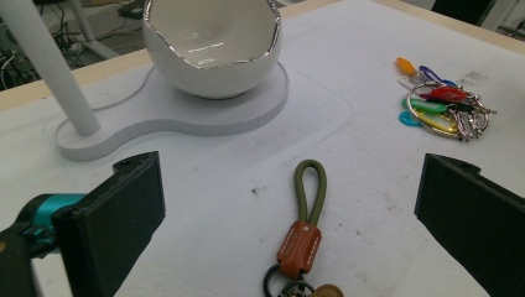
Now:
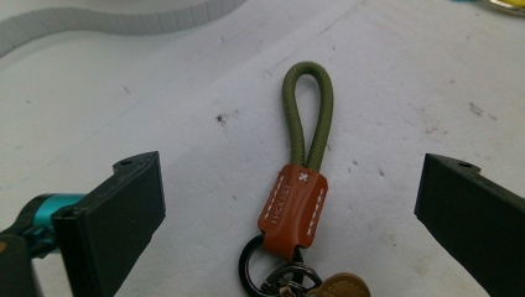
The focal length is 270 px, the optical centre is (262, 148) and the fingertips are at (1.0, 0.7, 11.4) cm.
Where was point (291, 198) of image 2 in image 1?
[298, 240]
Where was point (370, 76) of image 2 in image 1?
[352, 170]
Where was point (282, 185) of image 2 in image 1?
[293, 233]
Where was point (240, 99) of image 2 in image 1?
[267, 180]
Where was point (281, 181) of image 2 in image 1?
[292, 231]
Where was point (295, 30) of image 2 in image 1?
[304, 138]
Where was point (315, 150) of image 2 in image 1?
[314, 213]
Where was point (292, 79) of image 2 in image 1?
[301, 169]
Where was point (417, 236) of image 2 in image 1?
[381, 275]
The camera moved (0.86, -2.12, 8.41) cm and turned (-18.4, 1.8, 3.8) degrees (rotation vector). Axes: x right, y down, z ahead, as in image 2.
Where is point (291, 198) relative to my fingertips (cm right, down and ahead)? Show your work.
Same point in image 1: (298, 240)
Lens distortion: small
With the camera's turn undone = (298, 240) rotated by (18.4, -1.8, -3.8) degrees = (291, 148)
Parallax in y = 148 - 198 = -50 px
Pixels from centre = 148 - 148 = 0 px
Depth = (focal length * move down - pixels from centre * move ahead) / parallax = (270 * (-2.12) - 0 * 8.41) / (-50) = (-572.4 - 0) / (-50) = -572.4 / (-50) = 11.4 cm
Right of the camera = (x - centre x) * depth / focal length = (291 - 262) * 11.4 / 270 = 1.2 cm
Down from the camera = (y - centre y) * depth / focal length = (198 - 148) * 11.4 / 270 = 2.1 cm
From the fingertips = (right, down, depth) - fingertips = (1.2, 2.1, 11.4) - (1.0, 0.7, 11.4) = (0.2, 1.4, 0.0) cm
Is that point where the fingertips would close? maybe
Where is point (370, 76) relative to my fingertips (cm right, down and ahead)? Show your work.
Same point in image 1: (352, 170)
Lens distortion: small
With the camera's turn undone = (352, 170) rotated by (18.4, -1.8, -3.8) degrees = (343, 76)
Parallax in x = 343 - 370 = -27 px
Pixels from centre = 343 - 262 = 81 px
Depth = (focal length * move right - pixels from centre * move ahead) / parallax = (270 * 0.86 - 81 * 8.41) / (-27) = (232.2 - 681.21) / (-27) = -449.01 / (-27) = 16.6 cm
Right of the camera = (x - centre x) * depth / focal length = (370 - 262) * 16.6 / 270 = 6.6 cm
Down from the camera = (y - centre y) * depth / focal length = (76 - 148) * 16.6 / 270 = -4.4 cm
From the fingertips = (right, down, depth) - fingertips = (6.6, -4.4, 16.6) - (1.0, 0.7, 11.4) = (5.6, -5.1, 5.2) cm
Is that point where the fingertips would close? no
